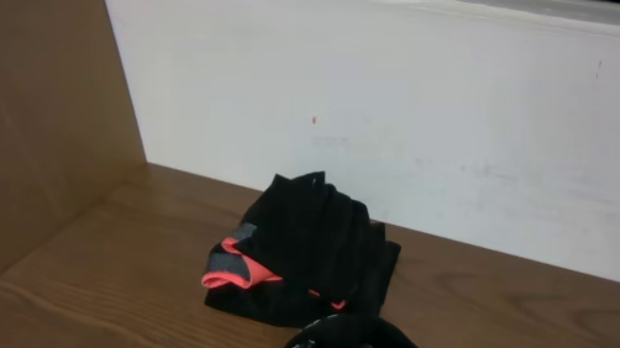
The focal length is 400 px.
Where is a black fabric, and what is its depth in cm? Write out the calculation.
Position in the image: (318, 242)
Endpoints: (252, 233), (385, 295)
Apparent size = sqrt((385 - 252)**2 + (295 - 233)**2) = 147 px
Physical size ~ 20.8 cm
Distance = focal length * physical size / apparent size = 400 * 20.8 / 147 = 56.6 cm
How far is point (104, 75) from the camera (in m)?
0.666
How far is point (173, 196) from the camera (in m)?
0.736
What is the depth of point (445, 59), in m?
0.529
